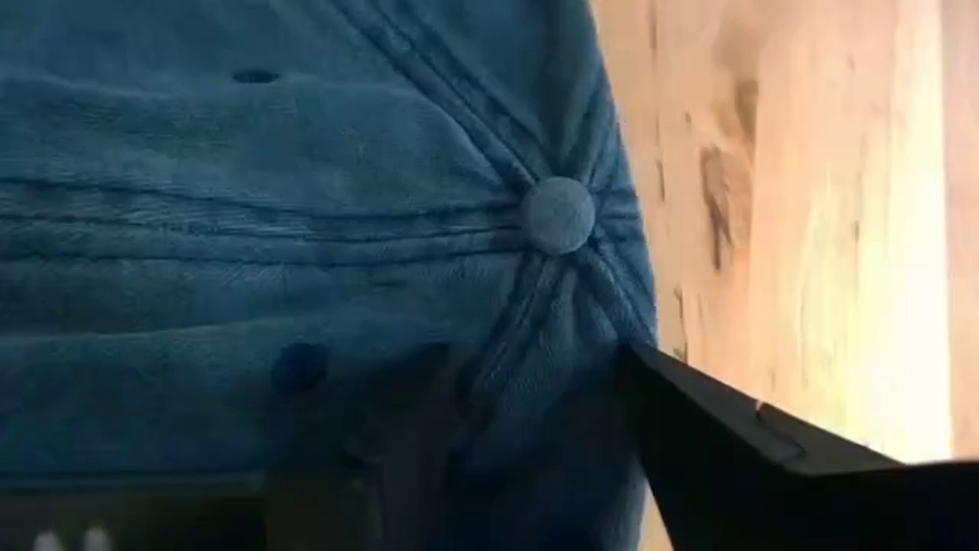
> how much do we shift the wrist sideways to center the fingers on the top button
0.1 inches right
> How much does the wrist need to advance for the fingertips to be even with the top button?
0.3 inches
